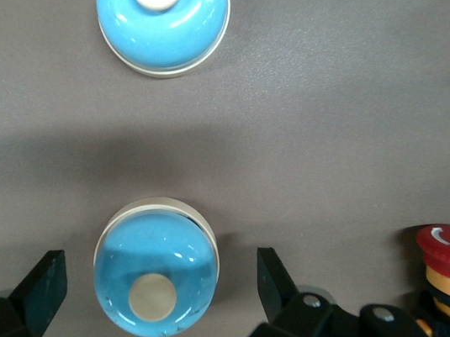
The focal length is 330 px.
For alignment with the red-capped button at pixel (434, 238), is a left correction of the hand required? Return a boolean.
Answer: False
